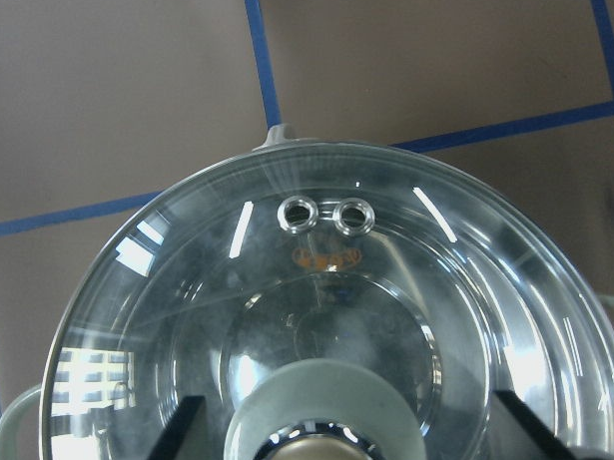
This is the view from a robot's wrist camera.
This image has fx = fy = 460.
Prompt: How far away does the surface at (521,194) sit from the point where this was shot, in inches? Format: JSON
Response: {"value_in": 12.4}

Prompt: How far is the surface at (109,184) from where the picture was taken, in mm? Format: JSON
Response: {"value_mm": 341}

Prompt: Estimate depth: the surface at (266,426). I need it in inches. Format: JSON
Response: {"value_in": 6.0}

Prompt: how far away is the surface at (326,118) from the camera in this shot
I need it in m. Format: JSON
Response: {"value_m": 0.329}

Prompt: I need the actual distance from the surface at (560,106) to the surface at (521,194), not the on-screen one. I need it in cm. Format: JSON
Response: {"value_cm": 6.7}

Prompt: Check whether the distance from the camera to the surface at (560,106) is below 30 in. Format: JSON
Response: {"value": true}

